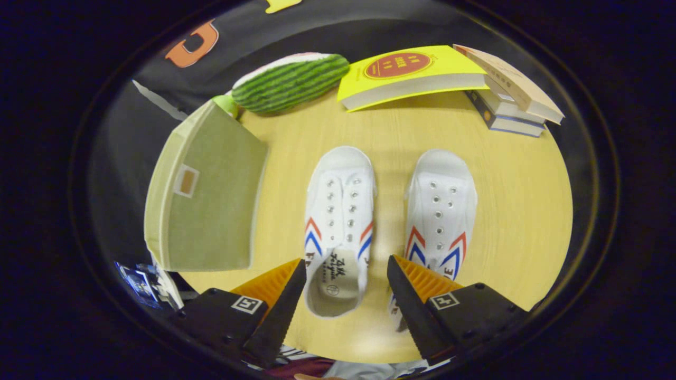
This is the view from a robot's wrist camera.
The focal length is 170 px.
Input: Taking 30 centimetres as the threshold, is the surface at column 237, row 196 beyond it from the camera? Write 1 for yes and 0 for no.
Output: 0
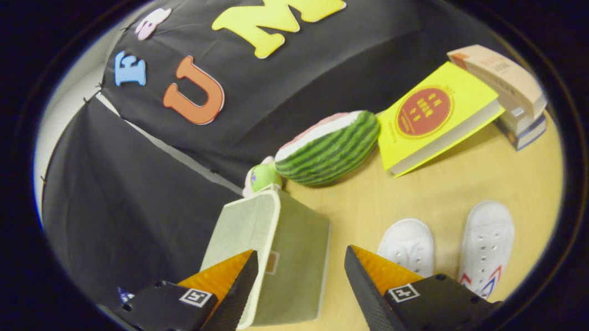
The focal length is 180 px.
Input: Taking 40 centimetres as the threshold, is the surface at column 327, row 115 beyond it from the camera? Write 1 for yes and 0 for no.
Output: 1
